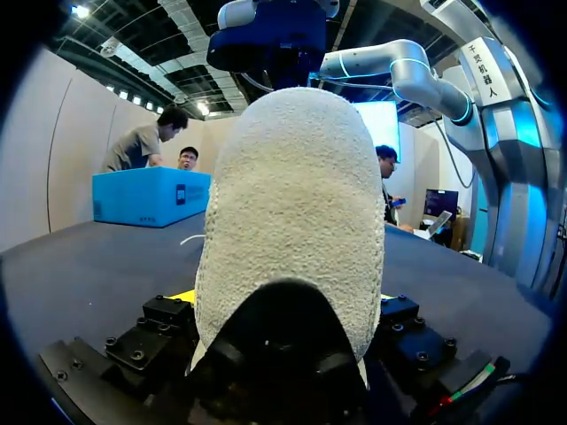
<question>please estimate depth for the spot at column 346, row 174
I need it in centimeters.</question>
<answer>Roughly 6.2 cm</answer>
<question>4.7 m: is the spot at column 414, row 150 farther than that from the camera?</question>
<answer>No</answer>
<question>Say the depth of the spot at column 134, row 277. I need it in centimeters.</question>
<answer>Roughly 15.1 cm</answer>
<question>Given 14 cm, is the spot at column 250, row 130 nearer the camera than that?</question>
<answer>Yes</answer>
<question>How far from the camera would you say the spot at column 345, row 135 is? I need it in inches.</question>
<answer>Roughly 2.6 in</answer>
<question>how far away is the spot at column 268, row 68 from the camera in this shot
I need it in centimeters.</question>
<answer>Roughly 15.5 cm</answer>
